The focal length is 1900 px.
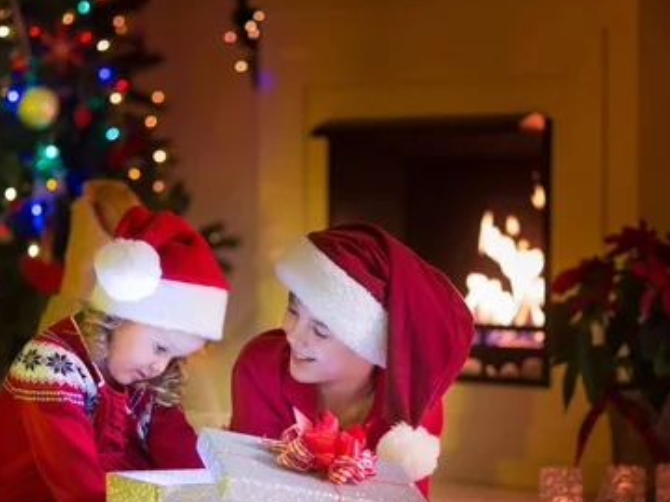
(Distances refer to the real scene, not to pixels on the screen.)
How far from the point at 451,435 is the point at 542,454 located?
1.06ft

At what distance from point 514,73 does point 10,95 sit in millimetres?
1518

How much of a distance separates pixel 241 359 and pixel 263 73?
252cm

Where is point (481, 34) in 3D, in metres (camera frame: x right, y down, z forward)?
(0.44, -0.65, 5.75)

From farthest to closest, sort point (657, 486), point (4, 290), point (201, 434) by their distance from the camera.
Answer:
point (4, 290), point (657, 486), point (201, 434)

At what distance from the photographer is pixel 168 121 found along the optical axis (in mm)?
7048

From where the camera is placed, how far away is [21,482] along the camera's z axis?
3.68 meters

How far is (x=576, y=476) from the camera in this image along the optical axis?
4.75 meters

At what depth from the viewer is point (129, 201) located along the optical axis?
555 cm

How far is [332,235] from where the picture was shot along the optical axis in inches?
146

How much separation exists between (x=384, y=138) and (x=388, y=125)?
0.15ft

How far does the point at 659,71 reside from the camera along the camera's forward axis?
218 inches

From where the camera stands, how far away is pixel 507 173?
577 centimetres

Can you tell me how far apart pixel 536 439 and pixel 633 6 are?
1291 mm

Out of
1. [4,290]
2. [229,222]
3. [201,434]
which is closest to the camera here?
[201,434]

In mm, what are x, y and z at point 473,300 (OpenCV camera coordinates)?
(426, 152, 5843)

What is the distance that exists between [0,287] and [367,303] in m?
2.40

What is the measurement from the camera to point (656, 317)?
510cm

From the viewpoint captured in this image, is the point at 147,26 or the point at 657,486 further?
the point at 147,26

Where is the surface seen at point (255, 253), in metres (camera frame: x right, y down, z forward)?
(-0.28, 0.01, 6.67)

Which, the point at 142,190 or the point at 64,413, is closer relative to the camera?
the point at 64,413

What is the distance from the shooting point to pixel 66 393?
3.54m

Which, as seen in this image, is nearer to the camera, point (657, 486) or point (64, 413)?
point (64, 413)
